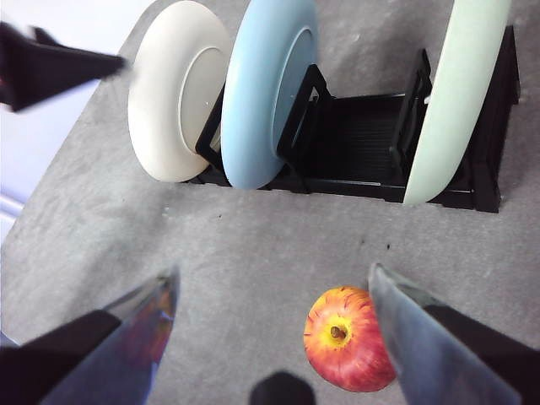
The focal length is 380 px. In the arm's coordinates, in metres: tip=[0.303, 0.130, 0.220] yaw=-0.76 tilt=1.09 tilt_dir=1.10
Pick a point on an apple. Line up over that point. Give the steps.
Apple: at (346, 350)
Where the gripper would land: (410, 385)
Error right in the picture ~ -0.026 m
Error up in the picture ~ 0.014 m
Picture right, in the arm's axes = (cos(yaw), sin(yaw)) = (cos(-0.76), sin(-0.76)) = (0.725, -0.689)
Picture up, in the arm's axes = (-sin(yaw), cos(yaw)) = (0.689, 0.725)
Move = error right * picture right + error up * picture up = -0.026 * (0.725, -0.689) + 0.014 * (0.689, 0.725) = (-0.009, 0.028) m
Goal = tip + move = (0.303, 0.130) + (-0.009, 0.028) = (0.294, 0.158) m
Length of the move = sqrt((-0.009)**2 + 0.028**2) = 0.029 m
Lined up already (within 0.02 m)? 0.029 >= 0.02, so no
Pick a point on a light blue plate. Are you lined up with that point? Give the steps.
Light blue plate: at (274, 51)
Where the gripper would land: (410, 385)
Error right in the picture ~ -0.019 m
Error up in the picture ~ 0.199 m
Picture right, in the arm's axes = (cos(yaw), sin(yaw)) = (cos(-0.76), sin(-0.76)) = (0.725, -0.689)
Picture up, in the arm's axes = (-sin(yaw), cos(yaw)) = (0.689, 0.725)
Move = error right * picture right + error up * picture up = -0.019 * (0.725, -0.689) + 0.199 * (0.689, 0.725) = (0.123, 0.157) m
Goal = tip + move = (0.303, 0.130) + (0.123, 0.157) = (0.426, 0.287) m
Length of the move = sqrt(0.123**2 + 0.157**2) = 0.199 m
Lined up (within 0.02 m)? 0.199 >= 0.02, so no
